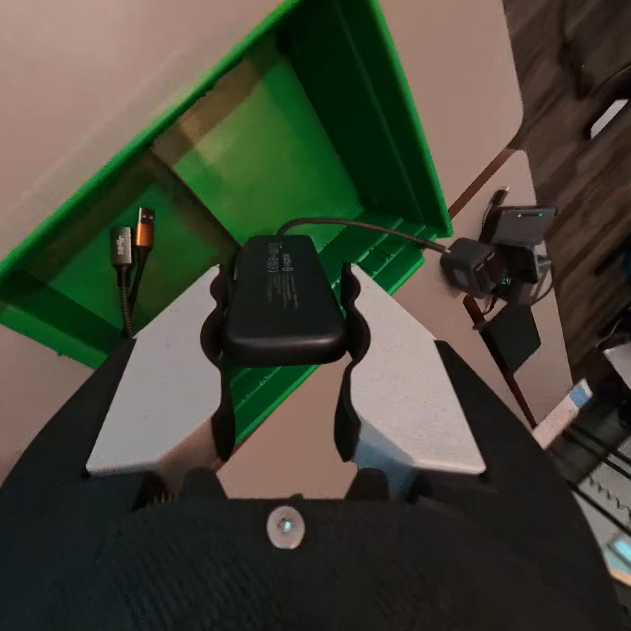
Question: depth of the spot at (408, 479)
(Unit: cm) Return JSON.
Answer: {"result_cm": 6.8}

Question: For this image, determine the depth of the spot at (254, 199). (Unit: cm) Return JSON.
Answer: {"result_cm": 29.2}

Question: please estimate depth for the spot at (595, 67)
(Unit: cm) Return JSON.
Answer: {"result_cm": 152.0}

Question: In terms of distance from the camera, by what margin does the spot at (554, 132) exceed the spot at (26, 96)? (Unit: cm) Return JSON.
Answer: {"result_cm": 141.1}

